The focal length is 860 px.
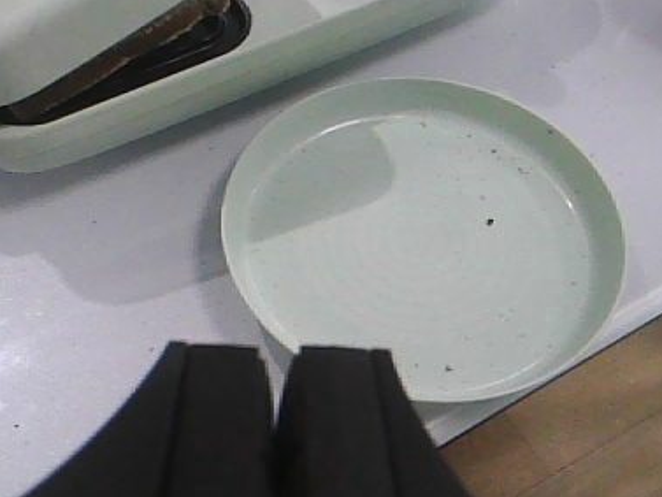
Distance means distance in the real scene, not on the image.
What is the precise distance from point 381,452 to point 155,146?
37.3 centimetres

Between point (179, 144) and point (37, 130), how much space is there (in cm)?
8.9

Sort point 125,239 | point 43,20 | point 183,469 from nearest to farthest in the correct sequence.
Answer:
point 183,469 < point 43,20 < point 125,239

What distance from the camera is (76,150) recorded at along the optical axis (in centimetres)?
39.4

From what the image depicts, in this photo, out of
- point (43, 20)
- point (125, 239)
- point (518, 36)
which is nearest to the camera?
point (43, 20)

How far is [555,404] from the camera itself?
48.10 inches

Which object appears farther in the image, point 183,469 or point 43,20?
point 43,20

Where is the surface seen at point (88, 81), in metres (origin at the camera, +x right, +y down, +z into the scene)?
(-0.108, -0.074, 0.376)

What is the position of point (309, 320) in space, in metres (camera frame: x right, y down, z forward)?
(-0.009, 0.032, 0.384)

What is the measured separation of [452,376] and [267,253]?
101 mm

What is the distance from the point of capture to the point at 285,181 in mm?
428

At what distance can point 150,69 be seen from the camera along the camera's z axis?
0.393 meters

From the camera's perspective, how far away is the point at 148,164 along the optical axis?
43.8 centimetres

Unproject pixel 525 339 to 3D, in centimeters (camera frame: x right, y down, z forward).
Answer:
(8.5, 4.0, 38.3)

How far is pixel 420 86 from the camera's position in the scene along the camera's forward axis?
1.478ft

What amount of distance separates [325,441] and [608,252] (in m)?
0.336

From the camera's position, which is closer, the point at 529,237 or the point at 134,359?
the point at 134,359

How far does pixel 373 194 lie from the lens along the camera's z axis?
427 mm

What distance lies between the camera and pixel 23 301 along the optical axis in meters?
0.389

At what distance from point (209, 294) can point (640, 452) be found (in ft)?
3.127

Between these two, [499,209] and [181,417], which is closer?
[181,417]

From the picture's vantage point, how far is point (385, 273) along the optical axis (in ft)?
1.316

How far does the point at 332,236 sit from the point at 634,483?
2.967ft
